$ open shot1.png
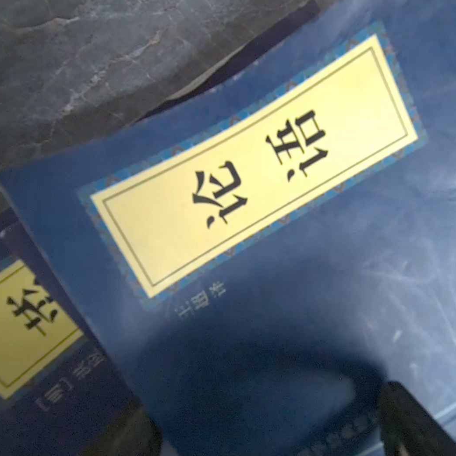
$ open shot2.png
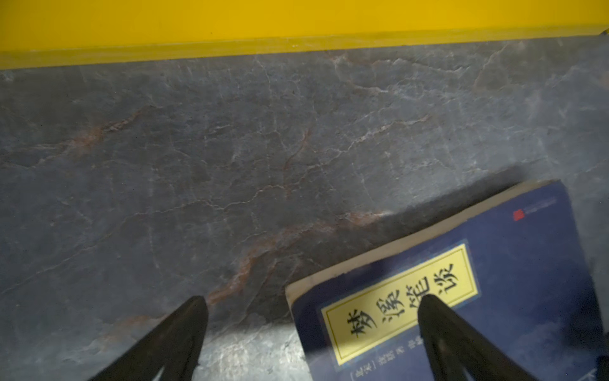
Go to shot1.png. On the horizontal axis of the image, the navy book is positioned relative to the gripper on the right.
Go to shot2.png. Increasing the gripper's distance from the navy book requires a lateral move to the left.
